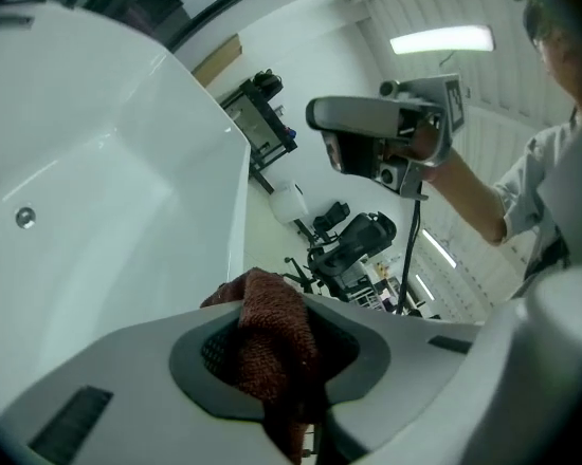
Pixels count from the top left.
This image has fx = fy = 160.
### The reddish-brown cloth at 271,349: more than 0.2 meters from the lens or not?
Nope

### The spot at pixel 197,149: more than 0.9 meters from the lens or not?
Nope

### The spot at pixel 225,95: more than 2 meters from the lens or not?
Nope

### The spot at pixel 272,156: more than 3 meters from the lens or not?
Nope

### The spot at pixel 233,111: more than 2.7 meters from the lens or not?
Nope

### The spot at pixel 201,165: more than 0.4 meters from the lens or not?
Yep

